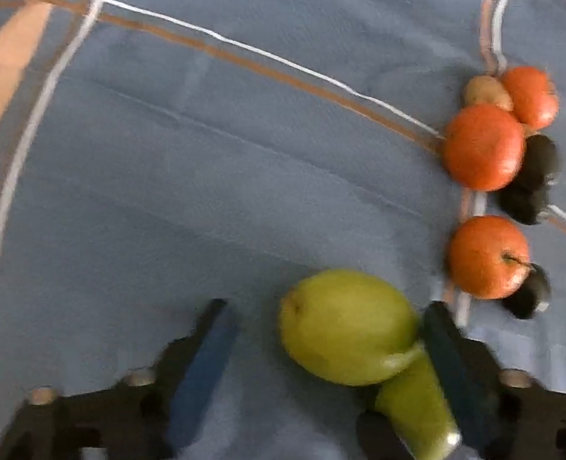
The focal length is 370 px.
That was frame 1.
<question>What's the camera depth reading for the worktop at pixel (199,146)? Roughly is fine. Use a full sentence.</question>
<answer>From where the picture was taken, the worktop at pixel (199,146) is about 0.13 meters away.</answer>
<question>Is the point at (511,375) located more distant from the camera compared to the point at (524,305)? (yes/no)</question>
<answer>no</answer>
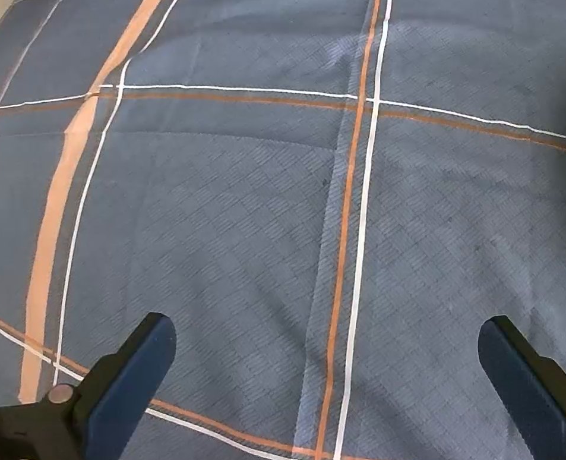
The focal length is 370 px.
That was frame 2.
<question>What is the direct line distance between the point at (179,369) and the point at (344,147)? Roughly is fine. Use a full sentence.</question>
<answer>The straight-line distance between the point at (179,369) and the point at (344,147) is 0.16 meters.</answer>
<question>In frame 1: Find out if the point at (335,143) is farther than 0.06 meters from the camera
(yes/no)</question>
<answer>yes</answer>
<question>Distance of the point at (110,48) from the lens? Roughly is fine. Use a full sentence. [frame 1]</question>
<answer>The point at (110,48) is at a depth of 0.13 meters.</answer>
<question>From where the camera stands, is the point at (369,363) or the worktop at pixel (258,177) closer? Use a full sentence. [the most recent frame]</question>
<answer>In the depth comparison of the point at (369,363) and the worktop at pixel (258,177), the closer one is the point at (369,363).</answer>
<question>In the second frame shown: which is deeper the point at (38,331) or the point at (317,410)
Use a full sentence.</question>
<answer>Between the point at (38,331) and the point at (317,410), the object deeper in the scene is the point at (38,331).</answer>
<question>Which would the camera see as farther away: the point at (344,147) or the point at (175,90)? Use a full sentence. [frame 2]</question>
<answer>Of the point at (344,147) and the point at (175,90), the more distant from the viewpoint is the point at (175,90).</answer>
